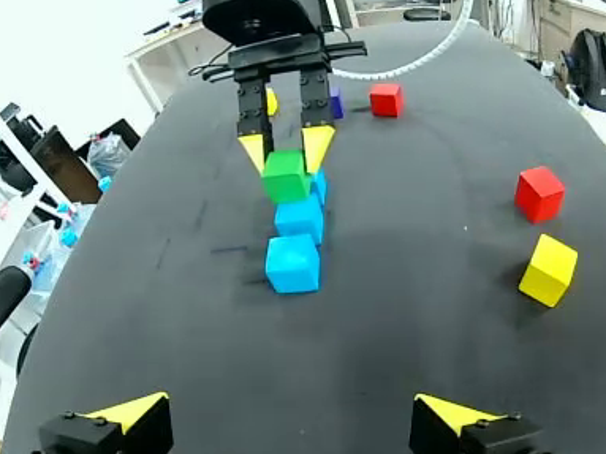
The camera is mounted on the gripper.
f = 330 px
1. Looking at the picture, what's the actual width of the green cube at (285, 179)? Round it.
Maybe 3 cm.
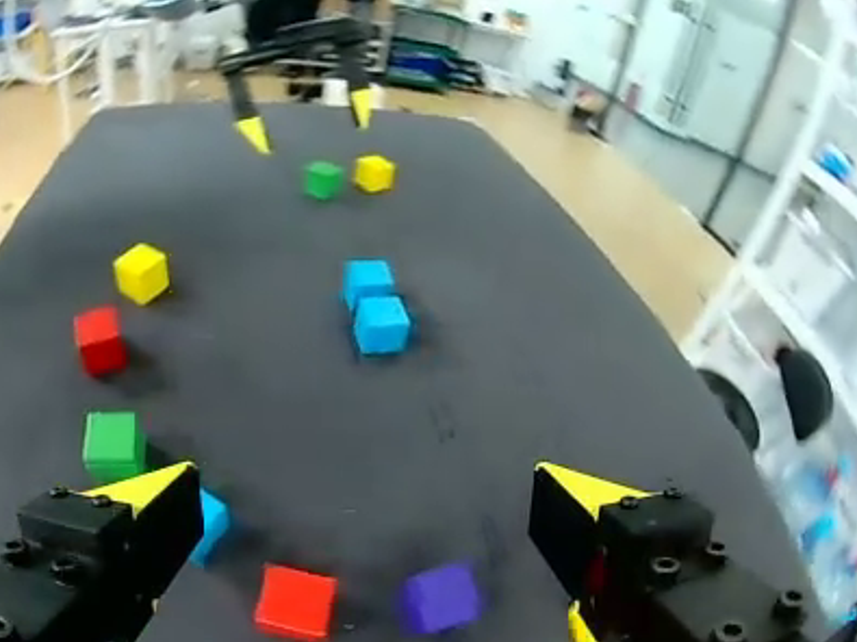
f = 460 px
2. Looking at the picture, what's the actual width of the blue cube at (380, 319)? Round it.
Maybe 4 cm.
